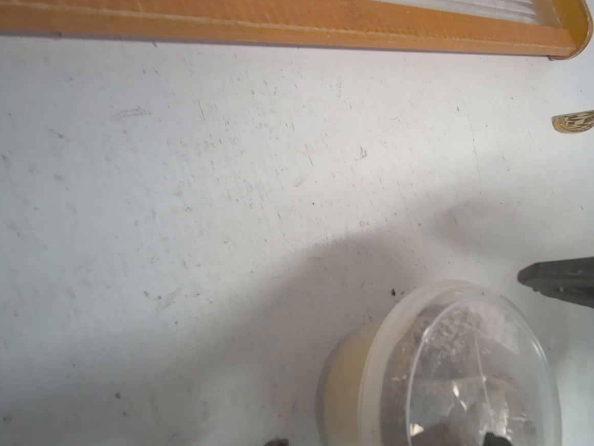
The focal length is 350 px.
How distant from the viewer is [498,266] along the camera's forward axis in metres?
0.201

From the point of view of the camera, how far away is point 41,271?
4.79 inches

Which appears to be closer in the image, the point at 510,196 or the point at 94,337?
the point at 94,337

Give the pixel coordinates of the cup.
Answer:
(449, 390)

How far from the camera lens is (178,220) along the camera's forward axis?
140mm

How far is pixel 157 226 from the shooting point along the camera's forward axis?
0.449ft

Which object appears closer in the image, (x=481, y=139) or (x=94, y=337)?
(x=94, y=337)

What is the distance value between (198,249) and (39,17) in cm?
7.6

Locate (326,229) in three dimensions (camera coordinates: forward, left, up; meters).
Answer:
(0.162, -0.015, -0.004)

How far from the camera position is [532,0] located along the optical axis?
29.3 centimetres

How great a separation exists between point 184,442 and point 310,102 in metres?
0.145

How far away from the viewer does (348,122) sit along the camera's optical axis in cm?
18.5

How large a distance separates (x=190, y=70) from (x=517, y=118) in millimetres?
243

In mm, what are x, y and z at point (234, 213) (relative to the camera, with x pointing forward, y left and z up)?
(148, 23, 3)

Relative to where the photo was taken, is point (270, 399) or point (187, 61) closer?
point (270, 399)

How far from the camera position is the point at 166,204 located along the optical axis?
140 millimetres

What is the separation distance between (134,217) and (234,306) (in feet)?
0.149

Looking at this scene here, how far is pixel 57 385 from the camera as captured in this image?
114mm
